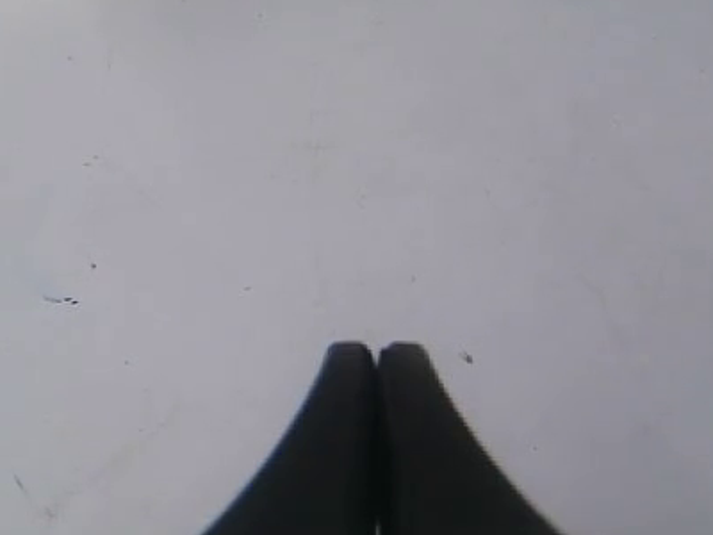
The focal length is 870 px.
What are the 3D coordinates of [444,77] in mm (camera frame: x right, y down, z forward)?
(36, -78, 354)

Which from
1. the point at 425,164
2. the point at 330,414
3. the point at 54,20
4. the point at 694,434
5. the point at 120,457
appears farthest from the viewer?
the point at 54,20

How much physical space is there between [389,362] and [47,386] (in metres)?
0.218

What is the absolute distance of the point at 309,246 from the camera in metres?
0.312

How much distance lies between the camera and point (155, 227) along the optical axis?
0.336 meters

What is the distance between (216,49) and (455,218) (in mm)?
163

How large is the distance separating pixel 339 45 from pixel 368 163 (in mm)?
79

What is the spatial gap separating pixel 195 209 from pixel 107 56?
129 mm

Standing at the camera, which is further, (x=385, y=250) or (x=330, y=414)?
(x=385, y=250)

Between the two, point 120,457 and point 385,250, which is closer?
point 120,457

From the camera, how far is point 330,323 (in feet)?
0.948

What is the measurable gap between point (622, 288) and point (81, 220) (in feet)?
0.677

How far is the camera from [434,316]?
28.1 cm

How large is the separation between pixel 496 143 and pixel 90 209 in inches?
6.39

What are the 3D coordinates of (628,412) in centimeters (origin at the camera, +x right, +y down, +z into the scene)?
(7.5, 4.0, 24.8)

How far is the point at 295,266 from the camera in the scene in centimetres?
30.8

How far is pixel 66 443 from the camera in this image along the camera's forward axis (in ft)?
0.932

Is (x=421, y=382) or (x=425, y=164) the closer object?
(x=421, y=382)

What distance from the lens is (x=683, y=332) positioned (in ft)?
0.851

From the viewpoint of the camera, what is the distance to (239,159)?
35.0 centimetres

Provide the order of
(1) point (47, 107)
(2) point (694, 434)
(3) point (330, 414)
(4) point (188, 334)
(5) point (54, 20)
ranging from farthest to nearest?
(5) point (54, 20) → (1) point (47, 107) → (4) point (188, 334) → (2) point (694, 434) → (3) point (330, 414)

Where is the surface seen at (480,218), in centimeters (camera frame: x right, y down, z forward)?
(4.3, -1.7, 30.3)

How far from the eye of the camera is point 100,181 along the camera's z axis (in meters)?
0.360
